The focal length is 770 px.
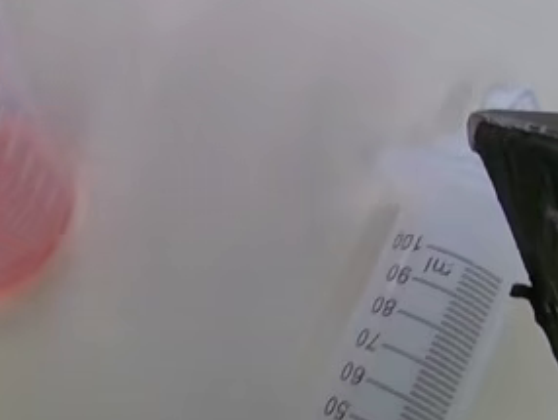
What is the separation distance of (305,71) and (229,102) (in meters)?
0.03

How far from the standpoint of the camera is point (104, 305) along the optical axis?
0.22m

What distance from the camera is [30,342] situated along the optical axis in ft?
0.70

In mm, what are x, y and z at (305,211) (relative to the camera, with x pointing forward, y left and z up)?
(234, -7, 0)

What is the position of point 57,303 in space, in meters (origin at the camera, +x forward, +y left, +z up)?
(0.219, 0.064, -0.027)

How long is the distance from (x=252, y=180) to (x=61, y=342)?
74mm

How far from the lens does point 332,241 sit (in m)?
0.23

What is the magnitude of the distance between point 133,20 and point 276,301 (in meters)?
0.10

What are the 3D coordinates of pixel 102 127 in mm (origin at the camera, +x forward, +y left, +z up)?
(237, 56, 26)

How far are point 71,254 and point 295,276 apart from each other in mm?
66

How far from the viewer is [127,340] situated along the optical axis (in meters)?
0.22

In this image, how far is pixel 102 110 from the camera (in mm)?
239

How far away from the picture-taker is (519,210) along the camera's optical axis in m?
0.10

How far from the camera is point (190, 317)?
22.1 cm

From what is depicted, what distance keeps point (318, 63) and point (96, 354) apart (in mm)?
116

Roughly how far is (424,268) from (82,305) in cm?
9.8

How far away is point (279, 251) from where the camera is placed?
0.753 ft

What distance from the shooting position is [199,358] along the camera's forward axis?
21.7 cm
